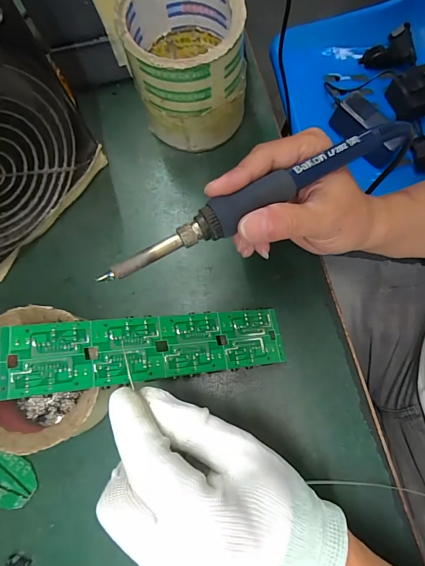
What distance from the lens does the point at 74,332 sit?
0.711 feet

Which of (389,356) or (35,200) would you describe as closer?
(35,200)

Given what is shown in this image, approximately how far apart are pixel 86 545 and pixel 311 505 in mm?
169

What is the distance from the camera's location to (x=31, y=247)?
11.74 inches

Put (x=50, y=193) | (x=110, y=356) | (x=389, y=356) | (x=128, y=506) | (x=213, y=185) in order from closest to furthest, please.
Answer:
(x=128, y=506) < (x=213, y=185) < (x=110, y=356) < (x=50, y=193) < (x=389, y=356)

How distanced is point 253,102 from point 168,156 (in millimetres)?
98

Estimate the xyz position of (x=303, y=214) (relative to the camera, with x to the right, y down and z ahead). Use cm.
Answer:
(5.2, -3.9, 19.4)

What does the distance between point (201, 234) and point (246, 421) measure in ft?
0.48

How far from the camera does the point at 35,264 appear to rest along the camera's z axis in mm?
295

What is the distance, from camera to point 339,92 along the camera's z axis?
68.2 cm

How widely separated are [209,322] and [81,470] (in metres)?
0.14

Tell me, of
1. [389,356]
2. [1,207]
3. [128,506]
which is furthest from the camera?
[389,356]

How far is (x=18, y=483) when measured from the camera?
0.25m

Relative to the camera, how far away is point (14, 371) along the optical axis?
198 millimetres

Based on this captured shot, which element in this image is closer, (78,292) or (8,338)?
(8,338)

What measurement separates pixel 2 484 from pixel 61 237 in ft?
0.62

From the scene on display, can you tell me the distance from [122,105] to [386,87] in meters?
0.59

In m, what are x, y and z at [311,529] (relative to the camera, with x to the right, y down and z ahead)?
(0.048, 0.118, 0.160)

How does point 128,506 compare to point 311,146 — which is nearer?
point 128,506

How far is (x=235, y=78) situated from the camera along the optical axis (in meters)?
0.26

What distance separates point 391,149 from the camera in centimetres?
60.0

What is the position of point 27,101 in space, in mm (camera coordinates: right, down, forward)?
(-114, -112, 224)

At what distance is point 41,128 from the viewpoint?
24.3 cm
